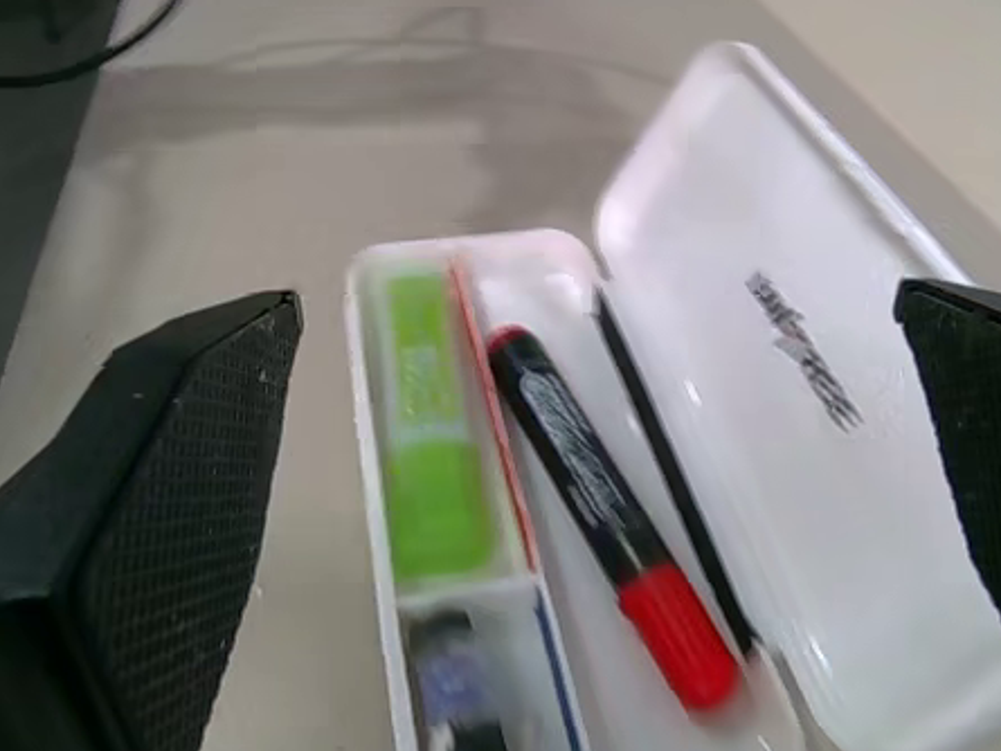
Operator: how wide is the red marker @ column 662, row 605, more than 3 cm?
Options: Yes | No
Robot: No
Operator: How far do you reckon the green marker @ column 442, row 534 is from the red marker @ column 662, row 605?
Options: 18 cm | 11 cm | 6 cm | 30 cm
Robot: 6 cm
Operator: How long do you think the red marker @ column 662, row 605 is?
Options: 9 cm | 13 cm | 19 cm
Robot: 13 cm
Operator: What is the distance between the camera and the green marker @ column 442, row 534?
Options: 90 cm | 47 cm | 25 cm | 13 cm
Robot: 25 cm
